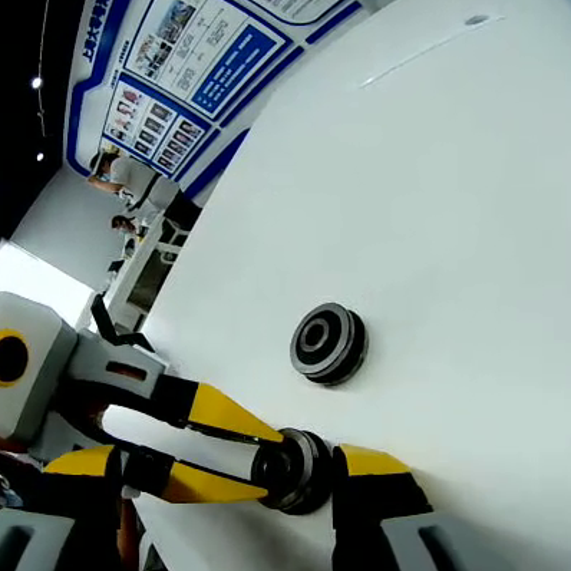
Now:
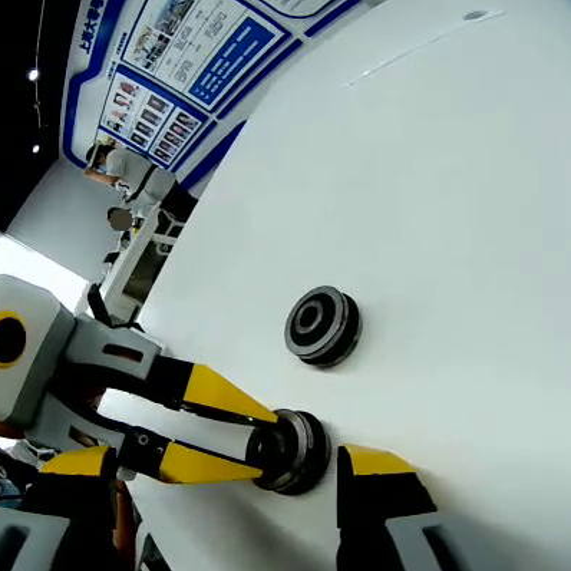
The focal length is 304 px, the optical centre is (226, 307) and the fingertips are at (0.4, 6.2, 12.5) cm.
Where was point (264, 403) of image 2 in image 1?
[269, 423]
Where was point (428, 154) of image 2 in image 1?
[432, 164]
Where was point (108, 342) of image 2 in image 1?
[111, 359]
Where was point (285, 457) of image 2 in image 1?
[291, 477]
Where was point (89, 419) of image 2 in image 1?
[93, 438]
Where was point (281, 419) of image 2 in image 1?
[287, 438]
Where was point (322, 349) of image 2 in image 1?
[328, 368]
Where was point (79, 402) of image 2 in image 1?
[82, 418]
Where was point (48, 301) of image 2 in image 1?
[50, 319]
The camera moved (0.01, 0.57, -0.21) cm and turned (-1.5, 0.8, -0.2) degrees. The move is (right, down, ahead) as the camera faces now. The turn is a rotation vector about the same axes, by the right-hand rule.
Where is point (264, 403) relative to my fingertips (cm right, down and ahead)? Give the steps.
In image 1: (269, 423)
Lens distortion: small
With the camera's turn undone = (269, 423) rotated by (1.5, -0.8, 0.2) degrees = (264, 414)
Parallax in y = 414 - 403 = 11 px
Pixels from centre = 414 - 307 = 107 px
Depth = (focal length * move down - pixels from centre * move ahead) / parallax = (304 * 0.57 - 107 * (-0.21)) / 11 = (173.28 - (-22.47)) / 11 = 195.75 / 11 = 17.8 cm
Right of the camera: about 2.3 cm
Down from the camera: about 5.8 cm
From the fingertips = (right, down, depth) - fingertips = (2.3, 5.8, 17.8) - (0.4, 6.2, 12.5) = (1.9, -0.4, 5.3) cm
Would the fingertips close on that exact spot? no
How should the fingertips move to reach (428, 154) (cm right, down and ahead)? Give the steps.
In image 1: (432, 164)
Lens distortion: too large to triangulate
Estimated depth: about 15.3 cm
Right of the camera: about 13.7 cm
Down from the camera: about -10.4 cm
From the fingertips = (right, down, depth) - fingertips = (13.7, -10.4, 15.3) - (0.4, 6.2, 12.5) = (13.3, -16.6, 2.8) cm
Would the fingertips close on that exact spot? no
